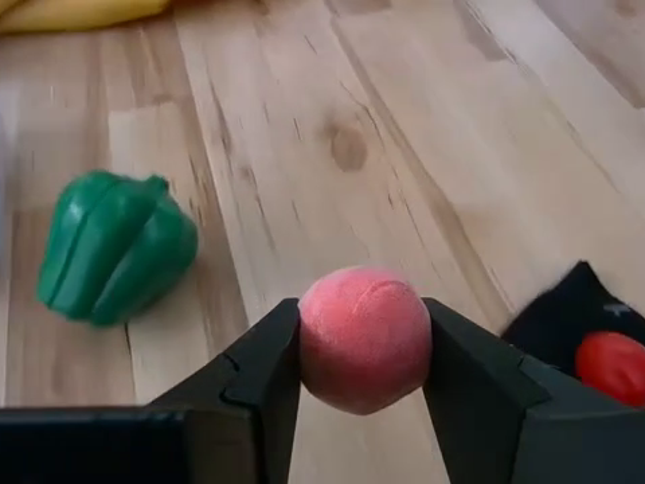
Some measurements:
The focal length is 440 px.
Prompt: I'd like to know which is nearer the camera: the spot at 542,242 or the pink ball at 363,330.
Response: the pink ball at 363,330

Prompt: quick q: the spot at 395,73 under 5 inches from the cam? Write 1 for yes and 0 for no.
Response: 0

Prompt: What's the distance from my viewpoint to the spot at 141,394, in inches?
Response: 6.0 inches

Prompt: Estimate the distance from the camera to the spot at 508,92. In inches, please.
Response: 9.1 inches

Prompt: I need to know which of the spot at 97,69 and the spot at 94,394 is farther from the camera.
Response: the spot at 97,69

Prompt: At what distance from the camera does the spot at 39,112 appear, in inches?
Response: 8.7 inches

